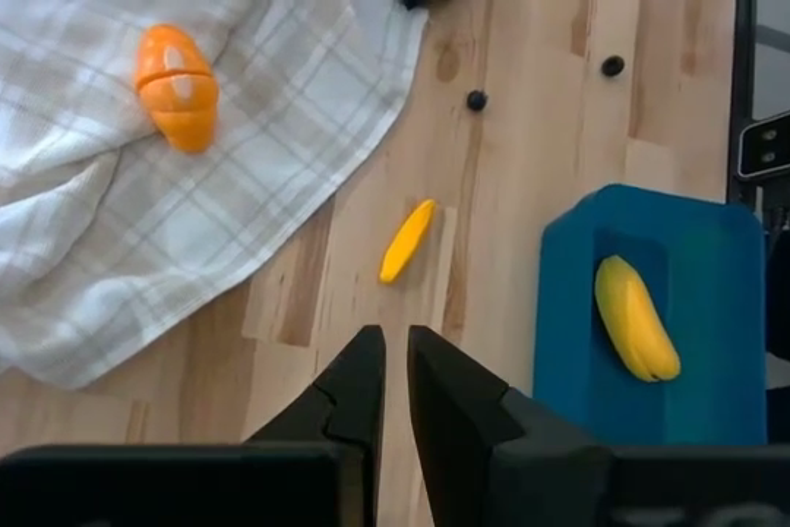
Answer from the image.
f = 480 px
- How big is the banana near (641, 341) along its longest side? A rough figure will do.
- ~9 centimeters
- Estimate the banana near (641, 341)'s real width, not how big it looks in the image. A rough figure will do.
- ~3 centimeters
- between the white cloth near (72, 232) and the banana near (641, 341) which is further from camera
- the banana
